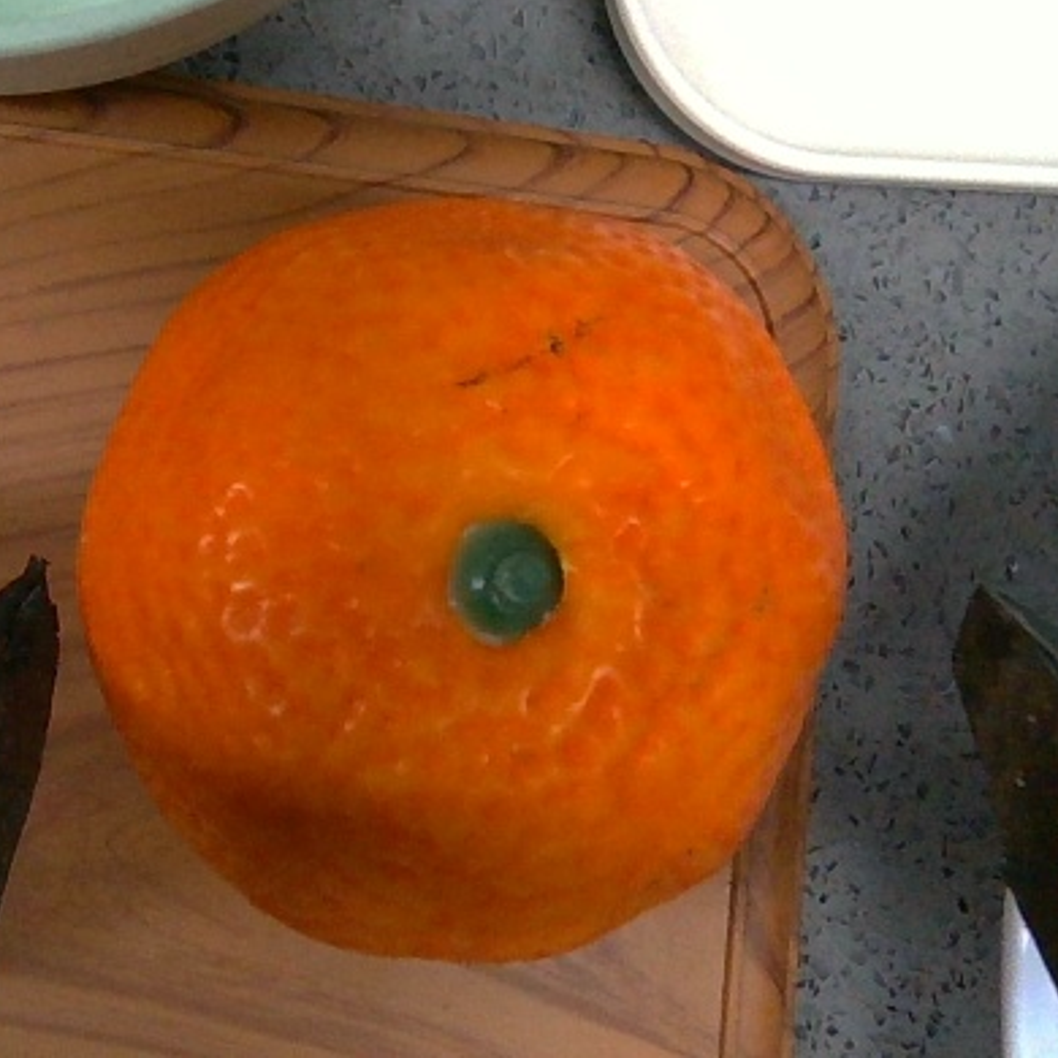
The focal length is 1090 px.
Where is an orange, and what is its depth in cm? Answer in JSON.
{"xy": [454, 573], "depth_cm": 7.9}
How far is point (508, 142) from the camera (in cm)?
15.9
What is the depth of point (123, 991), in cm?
14.2
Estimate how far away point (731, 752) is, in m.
0.084
